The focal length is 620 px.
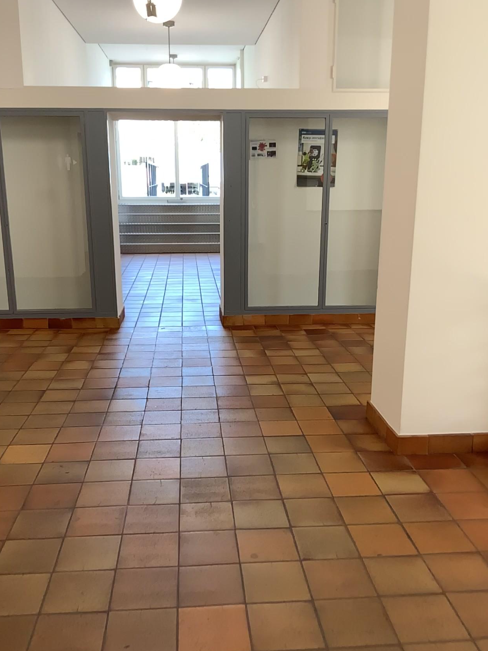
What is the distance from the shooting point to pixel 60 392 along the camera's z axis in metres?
4.39

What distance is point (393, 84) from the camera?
339 cm

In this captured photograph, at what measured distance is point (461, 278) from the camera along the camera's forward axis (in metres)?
3.38

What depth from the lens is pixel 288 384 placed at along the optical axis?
15.3 feet

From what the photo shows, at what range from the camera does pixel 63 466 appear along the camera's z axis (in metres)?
3.34

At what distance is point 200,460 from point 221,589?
110 centimetres

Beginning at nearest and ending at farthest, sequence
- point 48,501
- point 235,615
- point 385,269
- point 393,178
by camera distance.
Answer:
point 235,615 → point 48,501 → point 393,178 → point 385,269

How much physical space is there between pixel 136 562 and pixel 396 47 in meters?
2.90

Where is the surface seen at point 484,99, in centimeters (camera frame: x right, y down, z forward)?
(122, -114, 316)

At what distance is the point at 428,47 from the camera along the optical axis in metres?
3.06

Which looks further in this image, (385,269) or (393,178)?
(385,269)

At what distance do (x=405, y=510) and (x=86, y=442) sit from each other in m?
1.83

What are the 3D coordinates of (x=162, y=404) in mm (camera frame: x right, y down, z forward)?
(-554, 539, 4219)

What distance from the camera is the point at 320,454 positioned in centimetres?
353

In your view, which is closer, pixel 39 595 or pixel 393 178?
pixel 39 595

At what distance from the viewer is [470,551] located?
2.64 meters

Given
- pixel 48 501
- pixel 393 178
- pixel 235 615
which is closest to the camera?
pixel 235 615

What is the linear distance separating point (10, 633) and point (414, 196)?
267 cm

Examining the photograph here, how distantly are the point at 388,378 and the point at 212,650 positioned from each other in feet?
6.75

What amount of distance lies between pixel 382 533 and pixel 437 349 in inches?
45.2

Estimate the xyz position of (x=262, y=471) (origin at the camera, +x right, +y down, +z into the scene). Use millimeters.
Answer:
(97, 783, 3322)

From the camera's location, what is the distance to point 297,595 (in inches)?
92.9

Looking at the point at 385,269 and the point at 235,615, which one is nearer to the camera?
the point at 235,615
